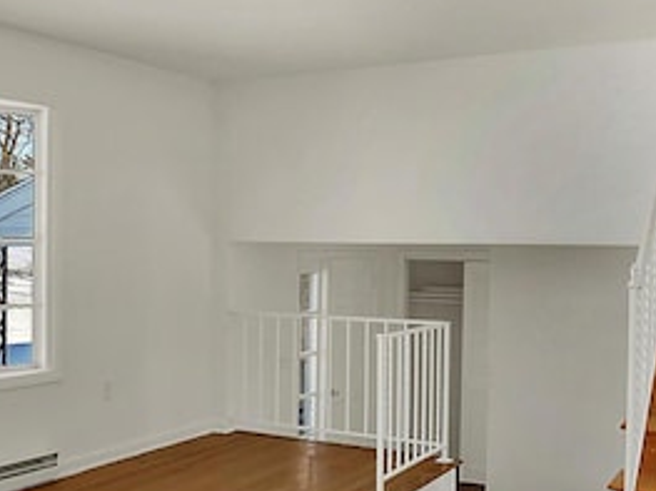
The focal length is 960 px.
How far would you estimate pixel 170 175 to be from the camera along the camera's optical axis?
6.44 metres

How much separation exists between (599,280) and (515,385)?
3.29 feet

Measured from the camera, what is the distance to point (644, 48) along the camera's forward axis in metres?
5.76

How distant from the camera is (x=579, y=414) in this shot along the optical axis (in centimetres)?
741

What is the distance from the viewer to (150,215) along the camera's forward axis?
625 centimetres

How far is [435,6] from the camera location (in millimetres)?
4848

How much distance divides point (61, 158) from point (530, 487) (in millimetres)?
4376

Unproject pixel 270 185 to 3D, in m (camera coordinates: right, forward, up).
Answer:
(-0.42, 6.79, 0.42)

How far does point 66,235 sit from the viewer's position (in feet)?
18.0

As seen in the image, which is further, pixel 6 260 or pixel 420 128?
pixel 420 128

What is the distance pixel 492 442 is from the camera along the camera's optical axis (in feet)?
25.2

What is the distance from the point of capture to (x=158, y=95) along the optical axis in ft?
20.7

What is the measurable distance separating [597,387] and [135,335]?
11.3ft

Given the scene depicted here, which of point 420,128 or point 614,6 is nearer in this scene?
point 614,6

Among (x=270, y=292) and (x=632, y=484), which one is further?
(x=270, y=292)

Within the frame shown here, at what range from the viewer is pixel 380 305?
399 inches

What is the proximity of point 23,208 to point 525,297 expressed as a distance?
3.93 metres

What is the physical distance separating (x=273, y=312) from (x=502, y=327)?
1802mm

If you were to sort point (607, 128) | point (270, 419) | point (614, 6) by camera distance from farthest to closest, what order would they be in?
point (270, 419)
point (607, 128)
point (614, 6)

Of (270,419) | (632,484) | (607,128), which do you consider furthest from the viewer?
(270,419)

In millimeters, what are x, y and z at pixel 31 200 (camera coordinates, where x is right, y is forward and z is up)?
(-1737, 5444, 265)

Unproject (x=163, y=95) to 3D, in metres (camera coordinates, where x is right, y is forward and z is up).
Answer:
(-1.11, 6.37, 1.00)

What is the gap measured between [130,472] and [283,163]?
7.81 ft
